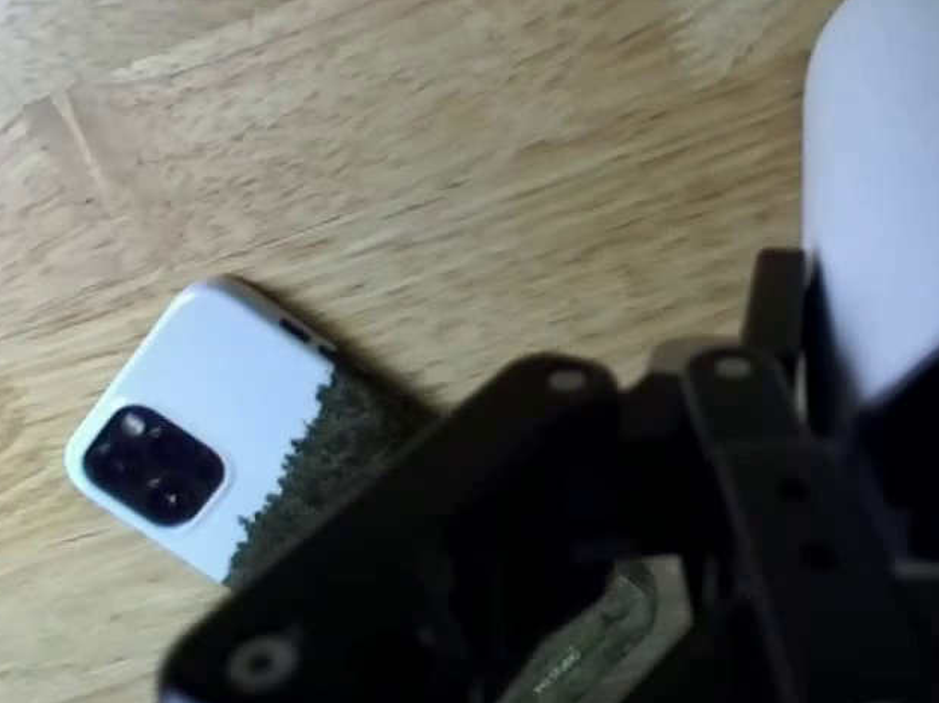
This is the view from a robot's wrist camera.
I'm about to grab the phone at (198, 420). How wide is it? I need it in centimeters.
~4.6 centimetres

What distance is the phone at (198, 420) from the camera at? I need it in centimeters.
~27.6 centimetres

